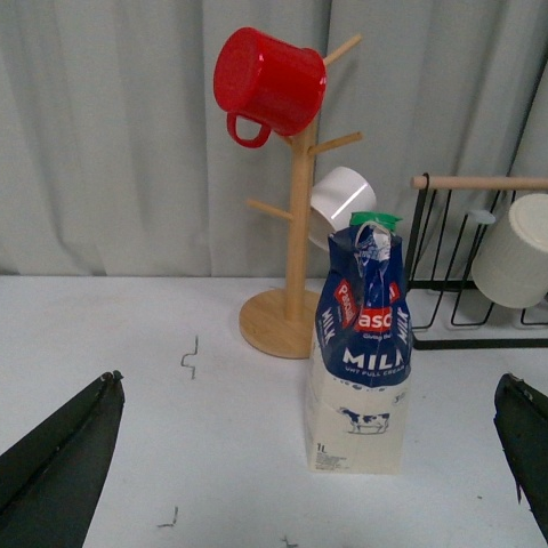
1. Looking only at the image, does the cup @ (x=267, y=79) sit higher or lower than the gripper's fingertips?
higher
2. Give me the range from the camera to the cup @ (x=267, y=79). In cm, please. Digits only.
34
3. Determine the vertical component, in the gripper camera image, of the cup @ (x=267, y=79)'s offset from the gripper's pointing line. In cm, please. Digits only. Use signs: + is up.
+3
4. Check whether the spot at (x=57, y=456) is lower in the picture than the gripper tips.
yes
